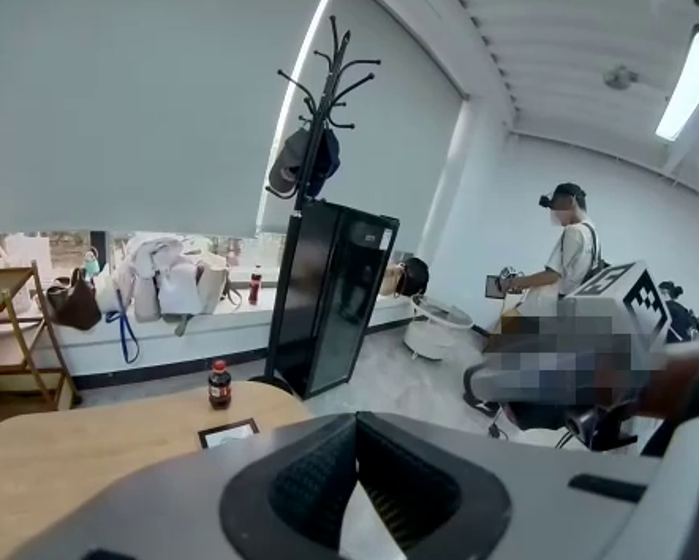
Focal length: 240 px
Need depth of the surface at x=456, y=211 from the camera. [m] A rough figure will do. 2.4 m
depth of the surface at x=460, y=358
[m] A rough figure will do. 2.2 m
The surface at x=385, y=165 and the surface at x=179, y=412: which is further from the camera? the surface at x=385, y=165
Find the distance between the surface at x=426, y=329 and the camera. [m] A rough figure will do. 2.0 m
How far does the camera sit from the surface at x=446, y=198 (m)? A rough figure will do. 2.3 m
Less than 1 m between the lens and the surface at x=468, y=125? no
